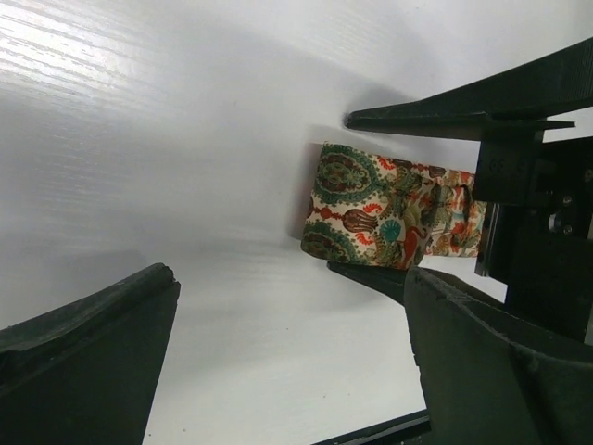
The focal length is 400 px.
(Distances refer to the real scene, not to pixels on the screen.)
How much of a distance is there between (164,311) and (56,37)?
102 millimetres

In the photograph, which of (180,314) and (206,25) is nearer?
(206,25)

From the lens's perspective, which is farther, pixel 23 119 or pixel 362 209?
pixel 362 209

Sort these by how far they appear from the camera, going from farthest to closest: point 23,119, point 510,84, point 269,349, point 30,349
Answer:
1. point 269,349
2. point 510,84
3. point 23,119
4. point 30,349

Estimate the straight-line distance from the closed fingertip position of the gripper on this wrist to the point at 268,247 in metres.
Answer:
0.07

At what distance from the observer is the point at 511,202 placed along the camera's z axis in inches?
7.33

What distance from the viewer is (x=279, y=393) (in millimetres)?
244

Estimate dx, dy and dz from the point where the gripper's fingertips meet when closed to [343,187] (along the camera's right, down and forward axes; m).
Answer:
(0.026, -0.035, 0.048)

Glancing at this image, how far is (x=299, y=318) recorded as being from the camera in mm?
238

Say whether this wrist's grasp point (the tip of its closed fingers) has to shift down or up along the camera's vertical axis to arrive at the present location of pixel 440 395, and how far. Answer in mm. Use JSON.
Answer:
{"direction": "down", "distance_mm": 28}

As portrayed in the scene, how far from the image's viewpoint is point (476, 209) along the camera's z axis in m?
0.27

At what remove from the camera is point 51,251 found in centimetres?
15.5

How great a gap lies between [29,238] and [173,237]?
0.180 feet

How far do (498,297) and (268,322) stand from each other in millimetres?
252

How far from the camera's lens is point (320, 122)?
213 mm

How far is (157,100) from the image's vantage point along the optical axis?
6.47 inches

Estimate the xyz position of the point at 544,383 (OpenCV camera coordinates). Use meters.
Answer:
(0.038, 0.025, 0.060)

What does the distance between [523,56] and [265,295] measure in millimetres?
270

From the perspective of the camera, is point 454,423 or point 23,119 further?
point 23,119

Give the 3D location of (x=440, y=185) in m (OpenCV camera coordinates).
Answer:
(0.083, -0.021, 0.231)

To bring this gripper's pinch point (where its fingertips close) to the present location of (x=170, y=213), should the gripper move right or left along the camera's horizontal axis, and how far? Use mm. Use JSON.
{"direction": "left", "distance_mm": 53}

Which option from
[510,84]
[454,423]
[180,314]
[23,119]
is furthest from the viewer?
[180,314]

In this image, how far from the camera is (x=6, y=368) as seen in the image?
0.215ft

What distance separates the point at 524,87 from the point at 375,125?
73 mm

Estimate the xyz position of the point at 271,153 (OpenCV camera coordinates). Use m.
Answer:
(-0.012, -0.034, 0.201)

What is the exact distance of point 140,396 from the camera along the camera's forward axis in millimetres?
117

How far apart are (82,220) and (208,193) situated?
54 mm
